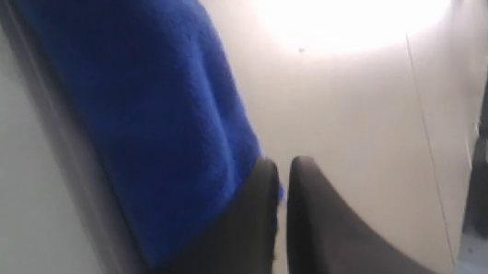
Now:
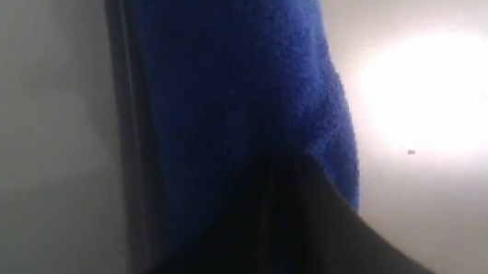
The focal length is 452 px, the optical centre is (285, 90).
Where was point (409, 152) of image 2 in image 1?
[299, 50]
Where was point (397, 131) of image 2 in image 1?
[286, 33]
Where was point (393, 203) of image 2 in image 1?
[292, 95]
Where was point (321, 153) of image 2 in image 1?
[196, 73]
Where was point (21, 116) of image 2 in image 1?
out of view
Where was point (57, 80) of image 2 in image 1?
out of view
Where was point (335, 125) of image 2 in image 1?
[204, 48]
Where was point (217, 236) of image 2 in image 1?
on the gripper
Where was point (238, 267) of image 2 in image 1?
on the gripper
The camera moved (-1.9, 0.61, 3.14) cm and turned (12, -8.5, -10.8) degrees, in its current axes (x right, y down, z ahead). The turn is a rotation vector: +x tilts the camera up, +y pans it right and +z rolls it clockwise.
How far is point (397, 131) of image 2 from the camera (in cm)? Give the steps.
Same point in image 1: (286, 33)
Lens distortion: small
Without the rotation = (286, 33) rotated by (-12, 8.5, 10.8) degrees = (355, 135)
Disparity in x = 355 − 397 = -42 px
Pixels from centre = 355 − 285 = 70 px
Depth = (focal length × move right − pixels from centre × move ahead) ÷ disparity = (452 × (-1.9) − 70 × 3.14) ÷ (-42) = (-858.8 − 219.8) ÷ (-42) = -1078.6 ÷ (-42) = 25.7 cm
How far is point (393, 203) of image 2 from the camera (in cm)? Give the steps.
Same point in image 1: (292, 95)
Lens distortion: small
Without the rotation = (292, 95) rotated by (-12, 8.5, 10.8) degrees = (350, 199)
Disparity in x = 350 − 393 = -43 px
Pixels from centre = 350 − 285 = 65 px
Depth = (focal length × move right − pixels from centre × move ahead) ÷ disparity = (452 × (-1.9) − 65 × 3.14) ÷ (-43) = (-858.8 − 204.1) ÷ (-43) = -1062.9 ÷ (-43) = 24.7 cm
